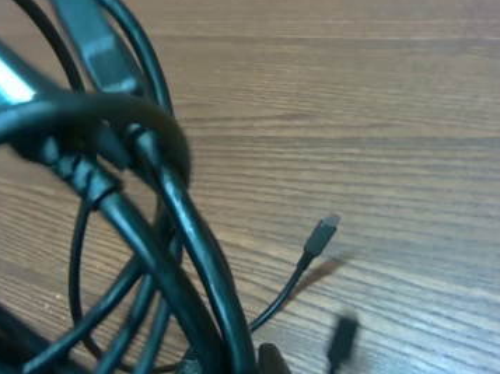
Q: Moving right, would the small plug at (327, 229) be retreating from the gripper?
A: Yep.
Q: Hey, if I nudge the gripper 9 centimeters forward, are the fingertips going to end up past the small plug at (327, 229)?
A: Nope.
